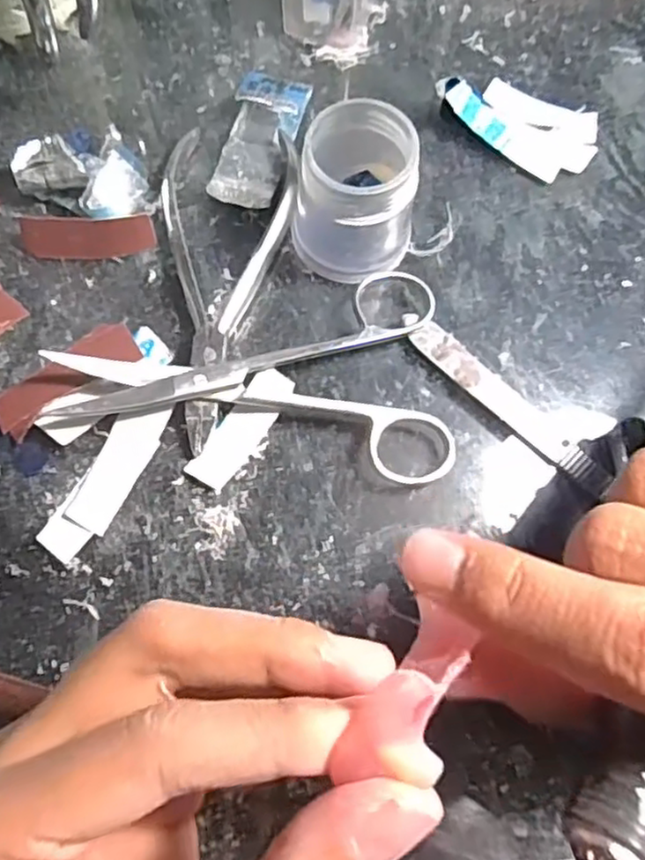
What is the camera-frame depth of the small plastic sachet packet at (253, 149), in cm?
27.3
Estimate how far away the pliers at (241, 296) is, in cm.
25.4
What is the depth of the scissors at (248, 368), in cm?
23.4
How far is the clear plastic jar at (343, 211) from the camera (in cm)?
24.2
